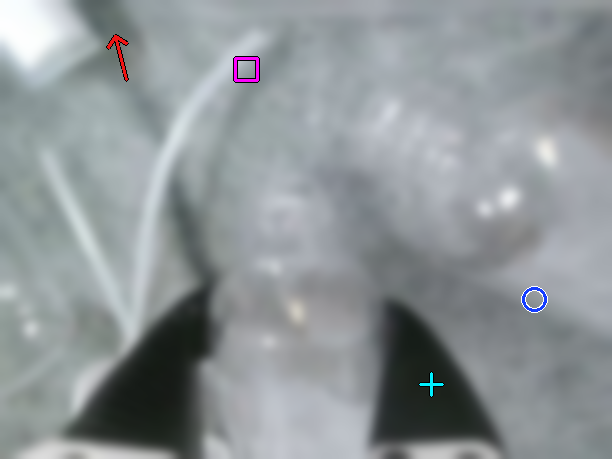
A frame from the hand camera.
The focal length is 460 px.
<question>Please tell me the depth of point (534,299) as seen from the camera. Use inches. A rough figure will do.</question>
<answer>5 inches</answer>
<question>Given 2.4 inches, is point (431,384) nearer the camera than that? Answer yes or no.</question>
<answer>no</answer>
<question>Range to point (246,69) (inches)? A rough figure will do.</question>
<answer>4 inches</answer>
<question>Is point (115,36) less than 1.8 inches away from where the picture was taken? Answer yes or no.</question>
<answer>no</answer>
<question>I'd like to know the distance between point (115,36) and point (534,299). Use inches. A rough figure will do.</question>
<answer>5 inches</answer>
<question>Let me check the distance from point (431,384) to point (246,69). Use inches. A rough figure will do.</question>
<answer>3 inches</answer>
